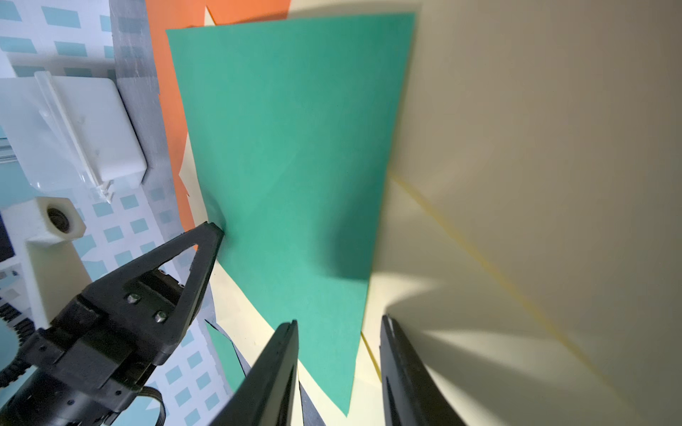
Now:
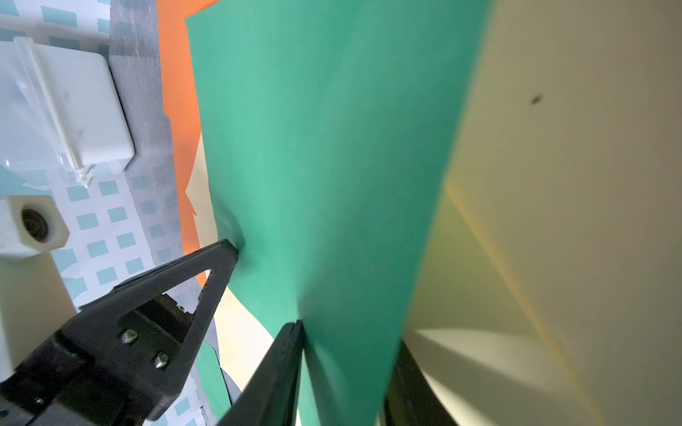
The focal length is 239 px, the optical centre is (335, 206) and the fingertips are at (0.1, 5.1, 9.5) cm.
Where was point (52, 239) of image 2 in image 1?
[72, 230]
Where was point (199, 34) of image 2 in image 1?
[179, 45]
